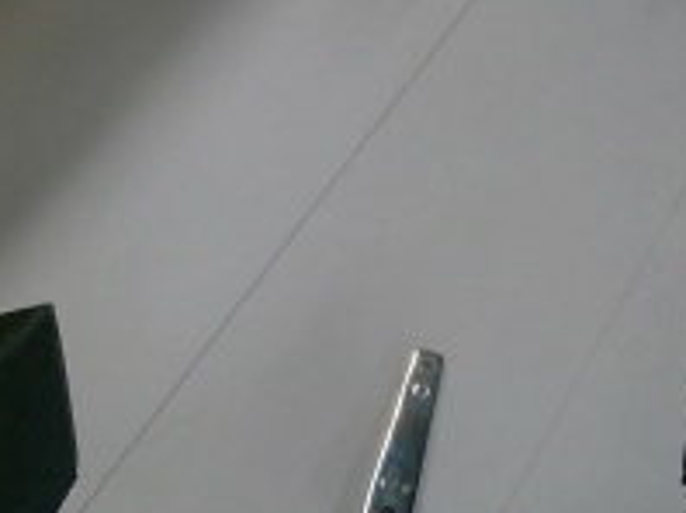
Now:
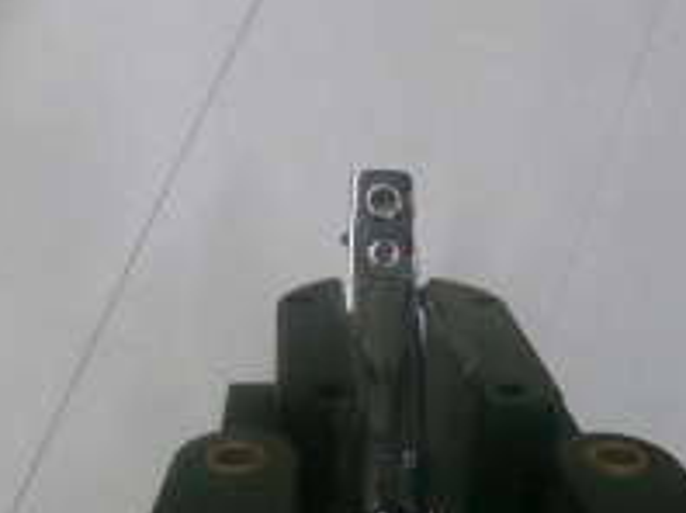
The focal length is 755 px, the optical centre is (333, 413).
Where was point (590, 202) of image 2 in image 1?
[629, 289]
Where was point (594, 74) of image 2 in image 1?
[646, 196]
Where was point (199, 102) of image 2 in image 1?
[337, 164]
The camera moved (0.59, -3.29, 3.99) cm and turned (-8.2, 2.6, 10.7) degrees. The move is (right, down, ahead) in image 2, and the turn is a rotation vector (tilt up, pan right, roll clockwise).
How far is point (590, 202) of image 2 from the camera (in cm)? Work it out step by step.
Match in image 1: (629, 289)
Lens distortion: small
With the camera's turn undone = (629, 289) rotated by (8.2, -2.6, -10.7) degrees = (562, 126)
Disparity in y = 126 - 202 = -76 px
Pixels from centre = 126 - 413 = -287 px
Depth = (focal length * move down - pixels from centre * move ahead) / disparity = (755 * (-3.29) - (-287) * 3.99) / (-76) = (-2483.95 - (-1145.13)) / (-76) = -1338.82 / (-76) = 17.6 cm
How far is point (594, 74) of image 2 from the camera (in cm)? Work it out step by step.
Match in image 1: (646, 196)
Lens distortion: small
With the camera's turn undone = (646, 196) rotated by (8.2, -2.6, -10.7) degrees = (566, 24)
Disparity in y = 24 - 74 = -50 px
Pixels from centre = 24 - 413 = -389 px
Depth = (focal length * move down - pixels from centre * move ahead) / disparity = (755 * (-3.29) - (-389) * 3.99) / (-50) = (-2483.95 - (-1552.11)) / (-50) = -931.84 / (-50) = 18.6 cm
